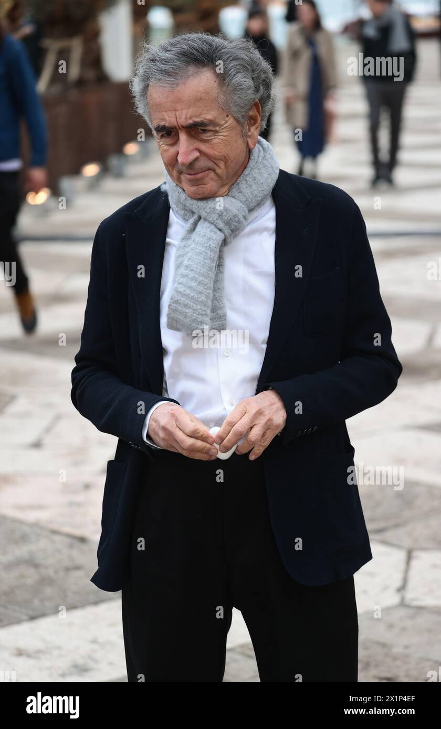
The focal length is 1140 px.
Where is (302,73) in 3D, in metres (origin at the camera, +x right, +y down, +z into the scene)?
(0.89, -3.19, 12.49)

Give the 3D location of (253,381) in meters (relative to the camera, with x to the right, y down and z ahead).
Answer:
(0.07, 0.03, 2.27)

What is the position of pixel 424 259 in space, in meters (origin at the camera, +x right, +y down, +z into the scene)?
(1.70, -0.87, 9.46)

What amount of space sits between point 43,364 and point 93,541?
2.65 m

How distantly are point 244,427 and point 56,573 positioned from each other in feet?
6.98

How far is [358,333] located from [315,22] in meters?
10.7

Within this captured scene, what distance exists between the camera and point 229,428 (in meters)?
2.11

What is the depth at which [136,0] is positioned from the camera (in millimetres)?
20281

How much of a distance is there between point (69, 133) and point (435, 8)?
142ft

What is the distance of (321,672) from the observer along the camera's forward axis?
2.29 metres

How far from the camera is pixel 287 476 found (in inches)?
89.0

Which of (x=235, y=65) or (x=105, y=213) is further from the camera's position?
(x=105, y=213)

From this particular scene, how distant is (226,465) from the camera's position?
2246 mm

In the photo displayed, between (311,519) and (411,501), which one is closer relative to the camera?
(311,519)

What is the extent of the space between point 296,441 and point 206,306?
0.34m

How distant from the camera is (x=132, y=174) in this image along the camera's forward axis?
622 inches

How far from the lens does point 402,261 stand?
370 inches

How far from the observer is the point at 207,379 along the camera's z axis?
226 cm

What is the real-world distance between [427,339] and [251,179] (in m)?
5.01

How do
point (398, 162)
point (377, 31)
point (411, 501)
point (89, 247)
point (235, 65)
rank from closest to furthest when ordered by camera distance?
1. point (235, 65)
2. point (411, 501)
3. point (89, 247)
4. point (377, 31)
5. point (398, 162)

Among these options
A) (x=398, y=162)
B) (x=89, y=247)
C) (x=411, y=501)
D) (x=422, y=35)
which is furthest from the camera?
(x=422, y=35)

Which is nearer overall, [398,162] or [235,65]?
[235,65]

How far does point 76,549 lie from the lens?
424 cm
